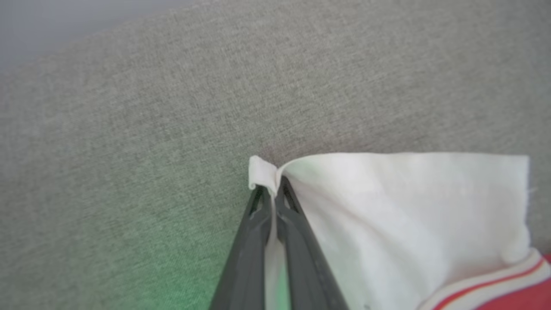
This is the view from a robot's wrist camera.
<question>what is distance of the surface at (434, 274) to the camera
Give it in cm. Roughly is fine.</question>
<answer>~9 centimetres.</answer>
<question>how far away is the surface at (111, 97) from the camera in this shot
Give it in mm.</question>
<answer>~105 millimetres.</answer>
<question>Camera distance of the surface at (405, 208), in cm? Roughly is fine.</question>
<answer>~10 centimetres.</answer>
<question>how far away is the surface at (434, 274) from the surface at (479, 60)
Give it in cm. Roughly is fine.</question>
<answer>~12 centimetres.</answer>
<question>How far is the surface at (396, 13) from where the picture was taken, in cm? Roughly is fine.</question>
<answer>~12 centimetres.</answer>
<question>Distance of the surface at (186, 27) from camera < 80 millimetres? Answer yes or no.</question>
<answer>No.</answer>
